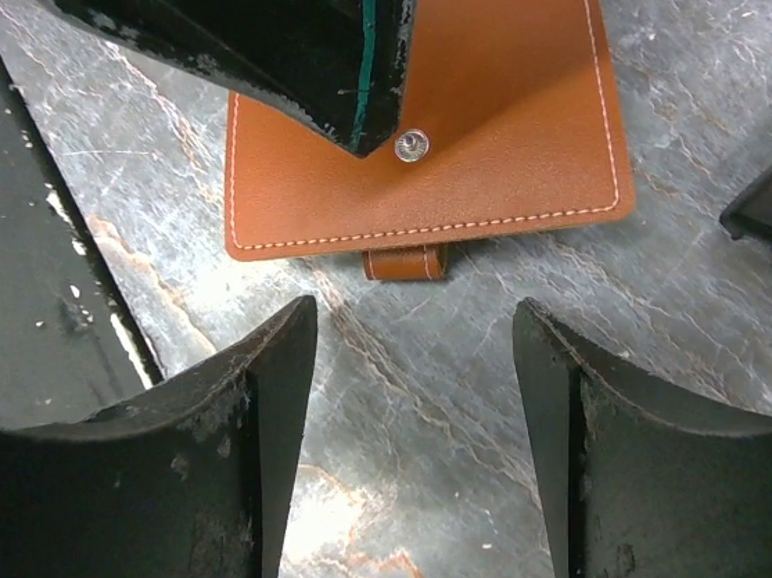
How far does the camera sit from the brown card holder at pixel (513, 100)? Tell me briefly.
That's 137 mm.
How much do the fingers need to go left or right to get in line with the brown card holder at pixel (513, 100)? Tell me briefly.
My estimate is 26 mm right.
